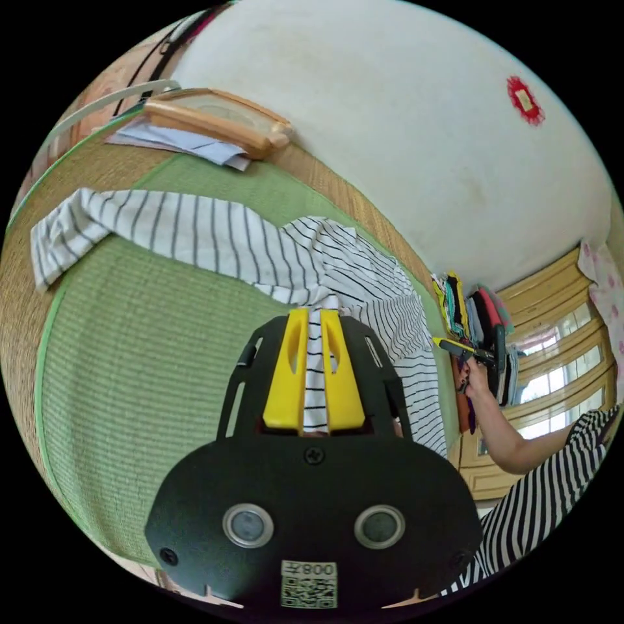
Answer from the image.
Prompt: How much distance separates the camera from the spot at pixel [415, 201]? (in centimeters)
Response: Looks like 73.8 centimeters.

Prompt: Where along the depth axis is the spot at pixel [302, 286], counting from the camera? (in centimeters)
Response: Depth: 29.6 centimeters.

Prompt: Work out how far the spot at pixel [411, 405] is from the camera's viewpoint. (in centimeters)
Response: About 39.9 centimeters.

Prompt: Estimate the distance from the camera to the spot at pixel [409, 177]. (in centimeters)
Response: The spot at pixel [409, 177] sits about 63.3 centimeters away.

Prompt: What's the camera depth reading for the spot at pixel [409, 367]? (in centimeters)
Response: It's roughly 46.4 centimeters from the lens.

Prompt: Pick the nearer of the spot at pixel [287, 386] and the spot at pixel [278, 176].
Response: That's the spot at pixel [287, 386].

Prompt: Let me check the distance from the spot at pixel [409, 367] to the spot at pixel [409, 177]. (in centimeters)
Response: ~83.0 centimeters

